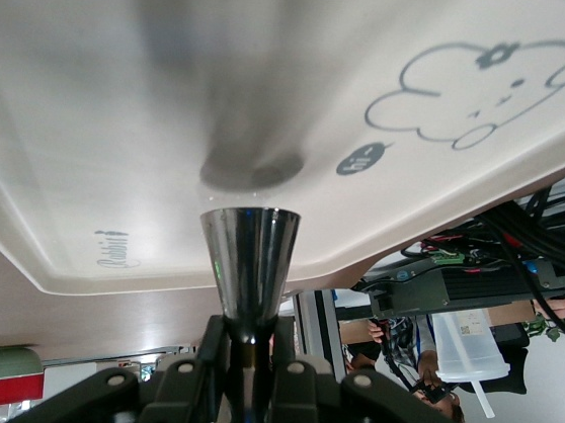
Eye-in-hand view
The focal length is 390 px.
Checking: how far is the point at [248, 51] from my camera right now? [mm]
I'd say 94 mm.

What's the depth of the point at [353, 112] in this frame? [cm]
The depth is 12.7 cm.

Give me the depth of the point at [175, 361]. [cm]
It's 12.1 cm away.

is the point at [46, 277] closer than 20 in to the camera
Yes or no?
yes

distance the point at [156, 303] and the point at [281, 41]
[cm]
Around 39.9 cm, point to point.

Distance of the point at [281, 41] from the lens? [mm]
About 93 mm.

